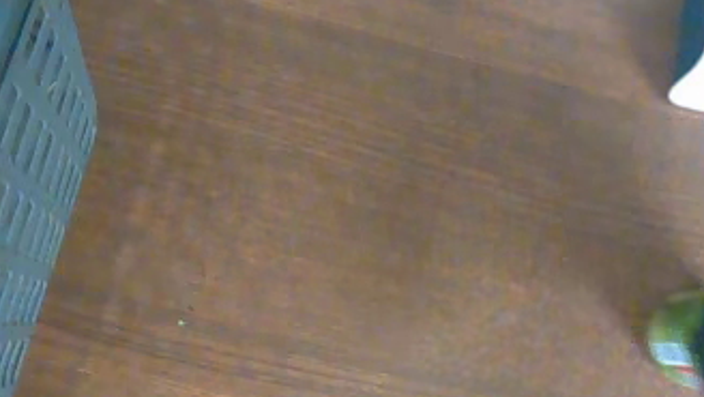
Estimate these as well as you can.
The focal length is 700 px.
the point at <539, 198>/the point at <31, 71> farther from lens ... point at <539, 198>
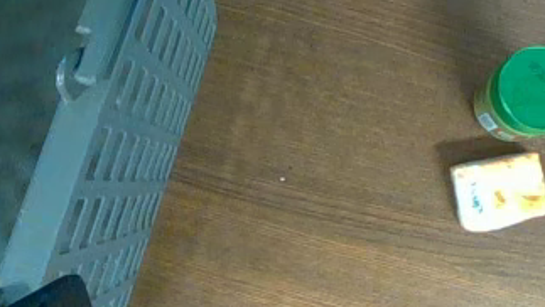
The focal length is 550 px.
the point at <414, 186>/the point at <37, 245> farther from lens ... point at <414, 186>
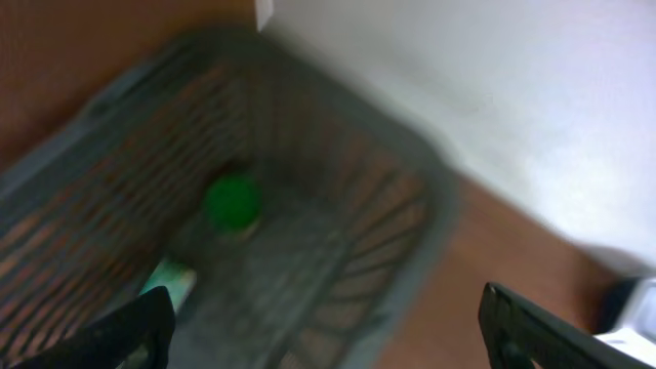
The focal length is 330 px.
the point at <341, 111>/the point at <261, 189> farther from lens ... point at <261, 189>
